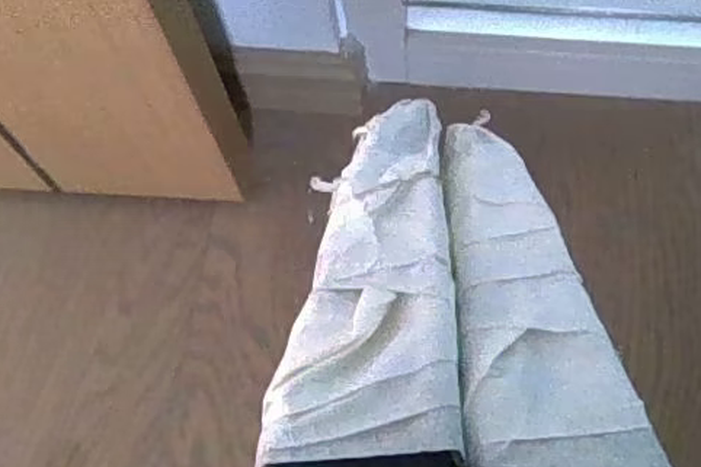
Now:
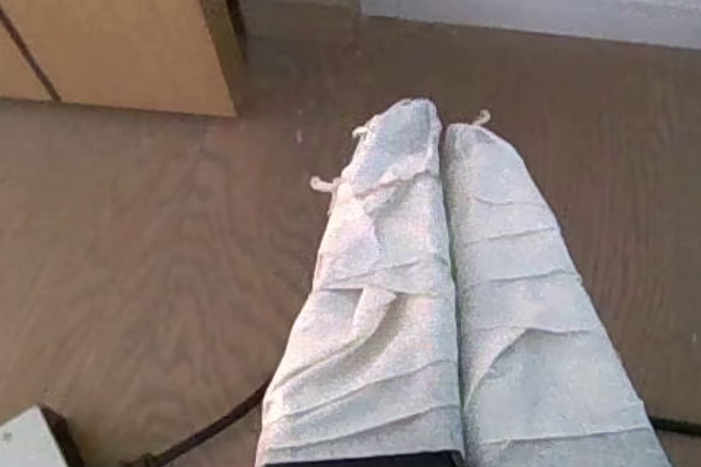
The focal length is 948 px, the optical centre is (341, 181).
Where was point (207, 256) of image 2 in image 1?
[219, 351]
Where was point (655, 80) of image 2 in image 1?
[682, 140]
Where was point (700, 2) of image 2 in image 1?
out of view
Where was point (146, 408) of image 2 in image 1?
out of view
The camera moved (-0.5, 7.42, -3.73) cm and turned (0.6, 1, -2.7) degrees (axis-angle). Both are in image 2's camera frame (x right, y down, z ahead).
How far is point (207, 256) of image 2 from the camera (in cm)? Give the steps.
In image 1: (219, 351)
Lens distortion: small
Without the rotation = (219, 351) rotated by (-0.6, -1, 2.7) degrees = (194, 355)
Disparity in y = 355 − 256 = 99 px
Pixels from centre = 355 − 181 = 174 px
Depth = (focal length × move down − pixels from centre × move ahead) / disparity = (948 × 7.42 − 174 × (-3.73)) / 99 = (7034.16 − (-649.02)) / 99 = 7683.18 / 99 = 77.6 cm
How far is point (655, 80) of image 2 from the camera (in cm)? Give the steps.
In image 1: (682, 140)
Lens distortion: small
Without the rotation = (682, 140) rotated by (-0.6, -1, 2.7) degrees = (665, 166)
Disparity in y = 166 − 80 = 86 px
Pixels from centre = 166 − 181 = -15 px
Depth = (focal length × move down − pixels from centre × move ahead) / disparity = (948 × 7.42 − (-15) × (-3.73)) / 86 = (7034.16 − 55.95) / 86 = 6978.21 / 86 = 81.1 cm
